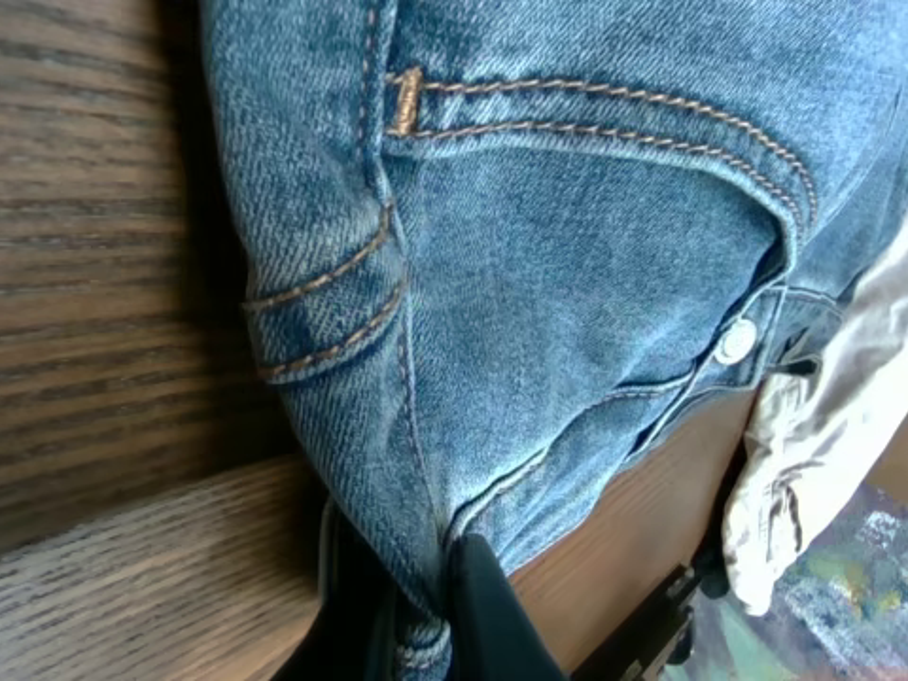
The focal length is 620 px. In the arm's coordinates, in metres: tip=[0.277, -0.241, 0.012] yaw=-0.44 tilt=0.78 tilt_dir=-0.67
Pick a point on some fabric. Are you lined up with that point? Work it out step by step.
Fabric: at (829, 415)
Where the gripper would land if it went straight down: (322, 470)
Offset right in the picture ≈ 0.369 m
Offset up in the picture ≈ -0.193 m (as if seen from straight overhead; perspective puts the point's pixel above the landing spot)
Picture right, in the arm's axes = (cos(yaw), sin(yaw)) = (cos(-0.44), sin(-0.44)) = (0.905, -0.426)
Picture up, in the arm's axes = (-sin(yaw), cos(yaw)) = (0.426, 0.905)
Move = offset right * picture right + offset up * picture up = 0.369 * (0.905, -0.426) + (-0.193) * (0.426, 0.905) = (0.252, -0.332) m
Goal = tip + move = (0.277, -0.241) + (0.252, -0.332) = (0.529, -0.573) m
Length of the move = sqrt(0.252^2 + (-0.332)^2) = 0.417 m
Lined up (within 0.02 m)? 0.417 >= 0.02, so no
